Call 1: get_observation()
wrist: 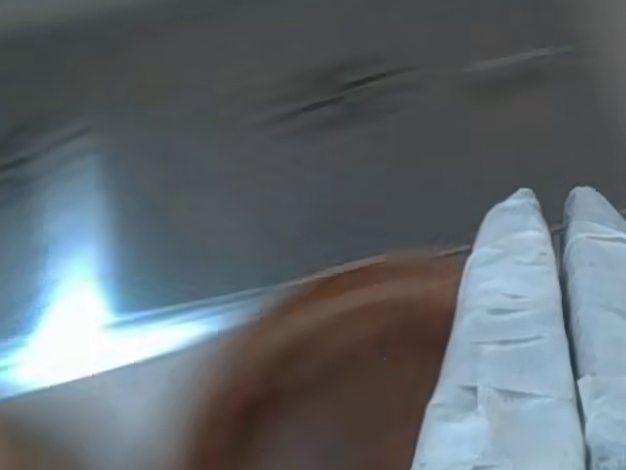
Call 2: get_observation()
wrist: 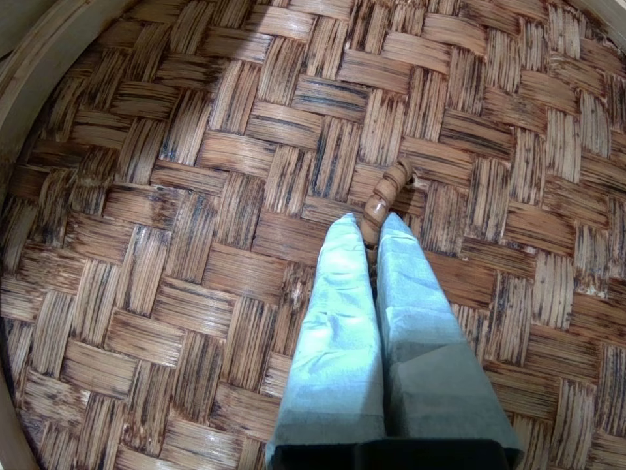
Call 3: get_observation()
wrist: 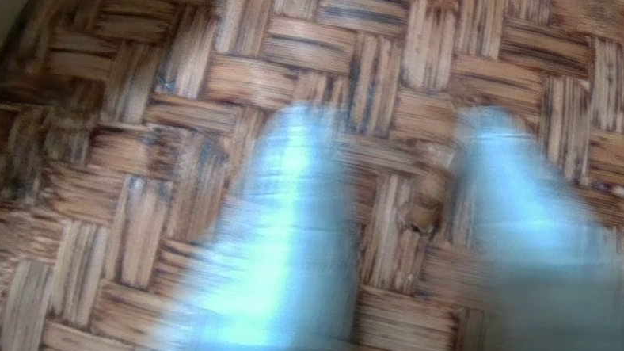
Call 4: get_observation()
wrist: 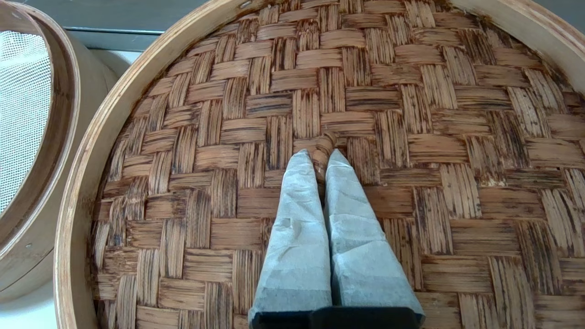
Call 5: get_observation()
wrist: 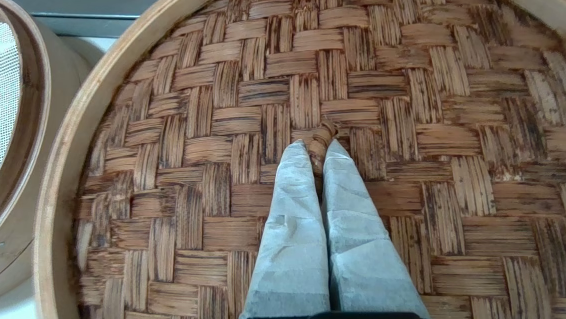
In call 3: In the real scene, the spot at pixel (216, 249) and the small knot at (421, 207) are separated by 5.1 cm, point to point.
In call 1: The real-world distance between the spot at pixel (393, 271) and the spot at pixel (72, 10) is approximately 48.9 cm.
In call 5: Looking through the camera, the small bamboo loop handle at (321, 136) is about 15.7 cm away.
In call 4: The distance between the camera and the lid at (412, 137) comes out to 15.2 cm.
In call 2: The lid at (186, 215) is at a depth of 13.2 cm.
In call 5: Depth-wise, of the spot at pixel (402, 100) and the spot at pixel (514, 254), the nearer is the spot at pixel (514, 254).
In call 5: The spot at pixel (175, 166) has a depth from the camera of 18.7 cm.
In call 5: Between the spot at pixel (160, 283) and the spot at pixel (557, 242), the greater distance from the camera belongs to the spot at pixel (160, 283).
